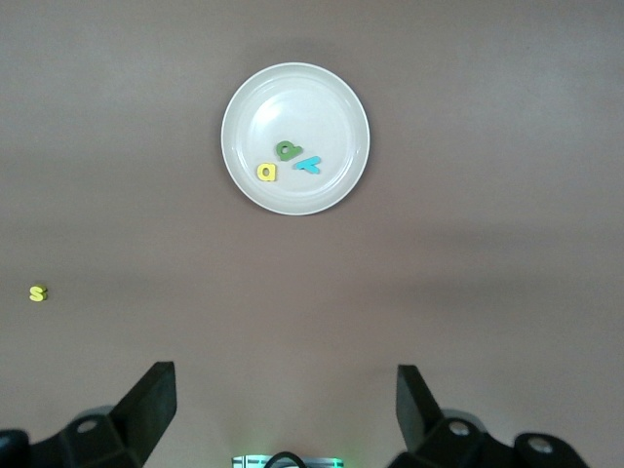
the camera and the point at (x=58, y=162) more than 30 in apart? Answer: no
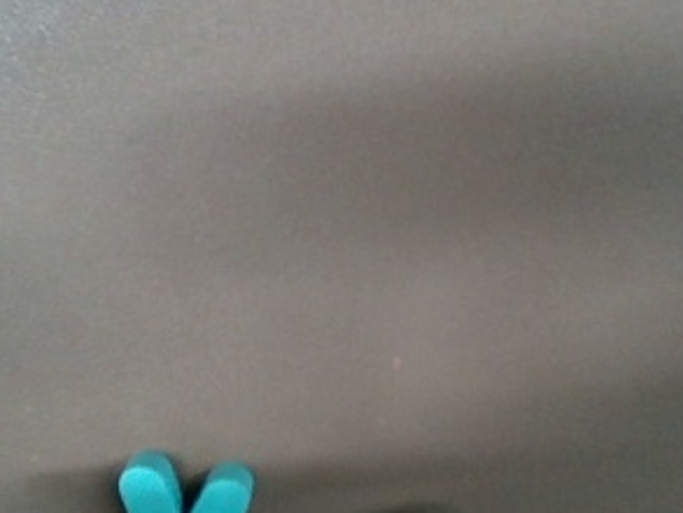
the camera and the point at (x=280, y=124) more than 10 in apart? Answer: no
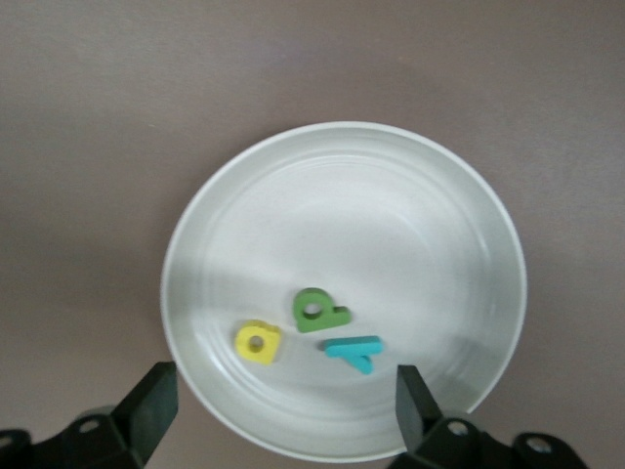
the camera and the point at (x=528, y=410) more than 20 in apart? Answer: no
